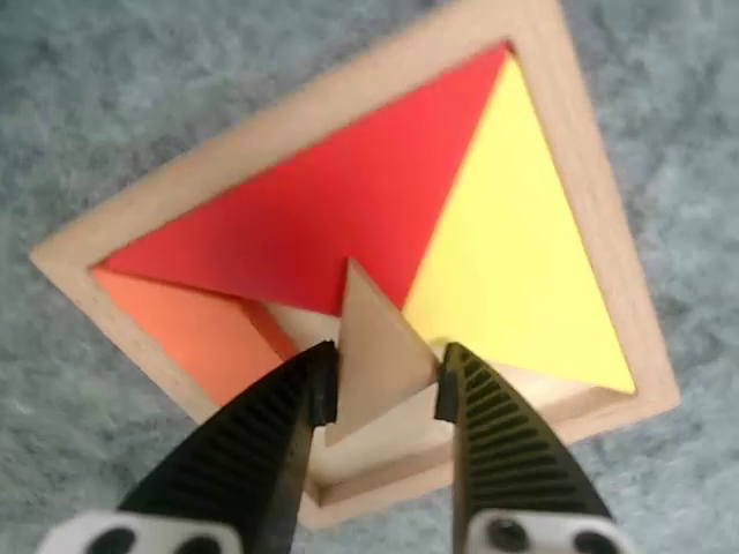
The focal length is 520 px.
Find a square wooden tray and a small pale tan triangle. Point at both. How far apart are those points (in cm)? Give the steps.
Square wooden tray: pixel (583, 173), depth: about 12.9 cm
Small pale tan triangle: pixel (372, 339), depth: about 12.8 cm
Gap across the image: about 6.6 cm
Depth gap = 12.9 - 12.8 = 0.1 cm
Total distance = sqrt(gap across the image^2 + depth gap^2) = sqrt(6.6^2 + 0.1^2) = 6.6 cm
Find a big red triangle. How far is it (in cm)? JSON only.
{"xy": [336, 196], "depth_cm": 12.5}
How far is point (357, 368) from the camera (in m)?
0.13
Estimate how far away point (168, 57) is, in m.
0.12
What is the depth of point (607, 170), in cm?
12.9
